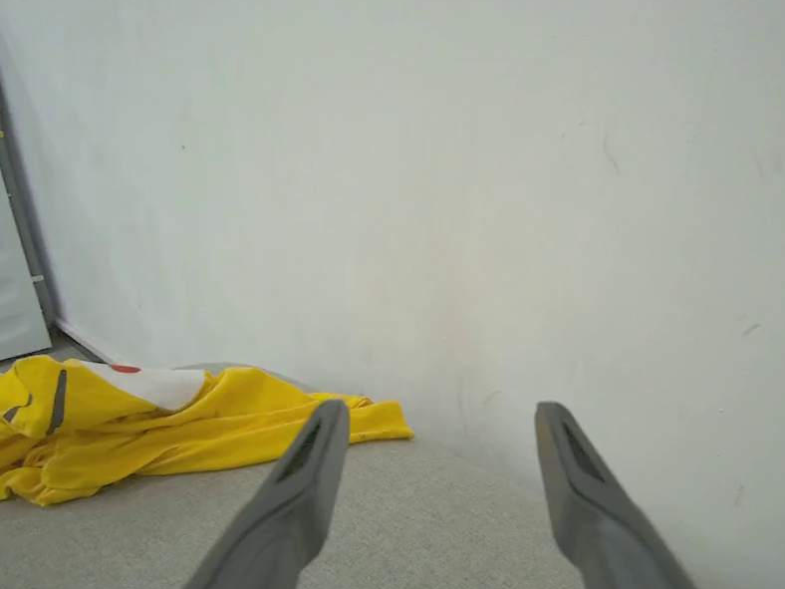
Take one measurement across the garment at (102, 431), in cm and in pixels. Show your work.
Real span ≈ 7.7 cm
Edges: (90, 363), (112, 482)
Apparent span = √((112 - 90)² + (482 - 363)²) = 121 px
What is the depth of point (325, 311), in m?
0.619
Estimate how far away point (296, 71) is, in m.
0.519
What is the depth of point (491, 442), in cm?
50.0
